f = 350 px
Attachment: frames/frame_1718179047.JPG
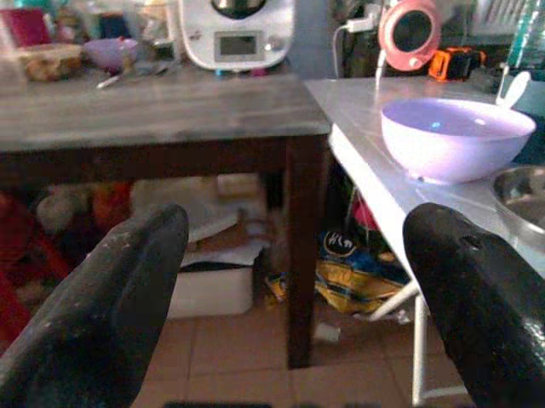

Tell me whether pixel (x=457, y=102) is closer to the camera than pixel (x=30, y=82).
Yep
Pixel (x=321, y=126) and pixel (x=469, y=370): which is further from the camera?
Pixel (x=321, y=126) sits farther back.
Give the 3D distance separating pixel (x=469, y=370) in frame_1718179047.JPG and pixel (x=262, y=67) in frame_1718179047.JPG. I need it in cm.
Straight line: 84.8 cm.
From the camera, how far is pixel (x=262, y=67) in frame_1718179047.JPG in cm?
Depth: 83.4 cm.
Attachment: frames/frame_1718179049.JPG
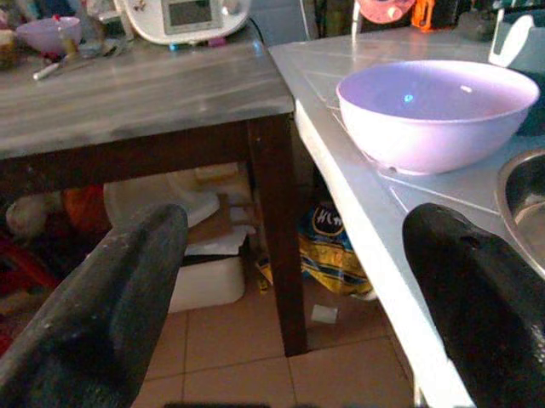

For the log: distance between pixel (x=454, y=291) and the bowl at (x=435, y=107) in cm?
Approximately 27.4 cm.
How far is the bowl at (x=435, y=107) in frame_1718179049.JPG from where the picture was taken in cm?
Estimated at 30.6 cm.
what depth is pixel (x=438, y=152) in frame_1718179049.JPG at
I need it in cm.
Depth: 23.2 cm.
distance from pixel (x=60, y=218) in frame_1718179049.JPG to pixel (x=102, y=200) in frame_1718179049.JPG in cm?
Approximately 15.6 cm.
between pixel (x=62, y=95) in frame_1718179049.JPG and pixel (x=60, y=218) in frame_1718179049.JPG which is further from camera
I'd go with pixel (x=60, y=218) in frame_1718179049.JPG.
